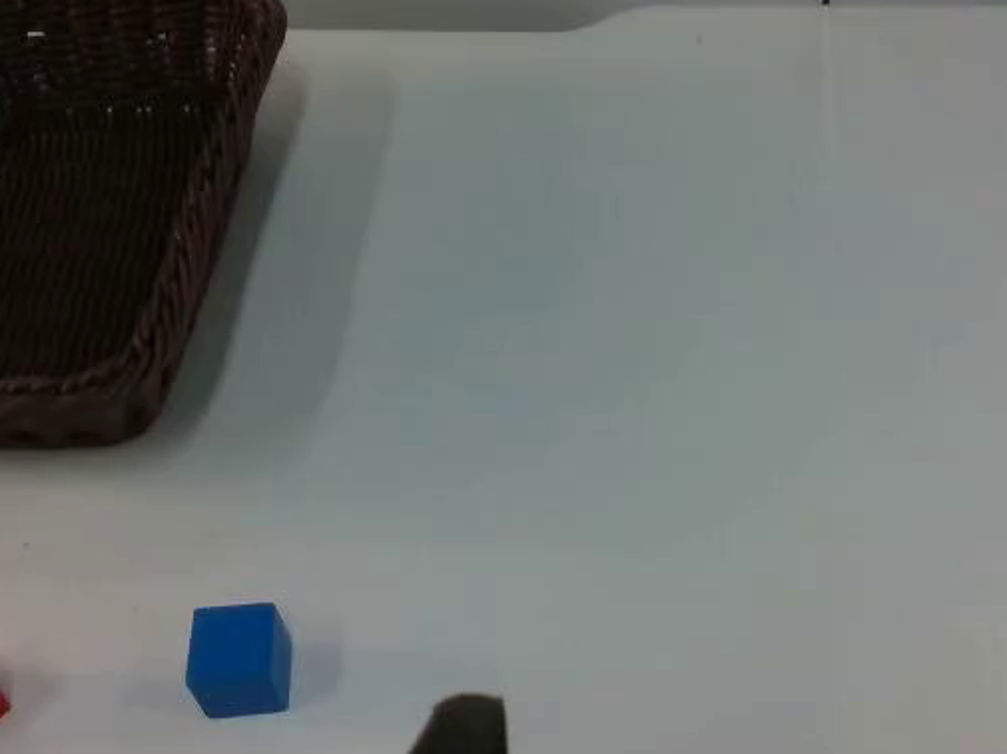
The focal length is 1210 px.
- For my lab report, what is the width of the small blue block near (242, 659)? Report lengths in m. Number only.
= 0.038
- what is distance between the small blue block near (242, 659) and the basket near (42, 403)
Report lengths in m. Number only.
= 0.142
